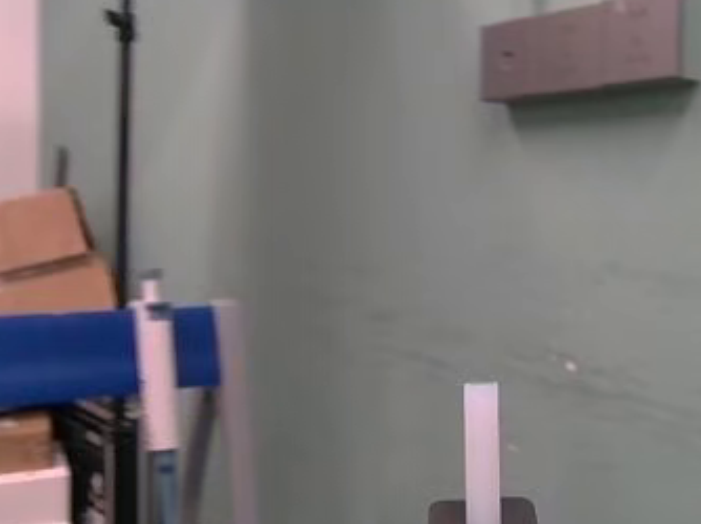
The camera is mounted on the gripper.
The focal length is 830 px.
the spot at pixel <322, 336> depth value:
1.281m.
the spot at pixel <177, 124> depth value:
1.707m.
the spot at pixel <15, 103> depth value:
2.533m.
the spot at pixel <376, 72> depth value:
1.139m.
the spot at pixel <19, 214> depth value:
1.808m.
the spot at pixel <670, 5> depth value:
0.709m.
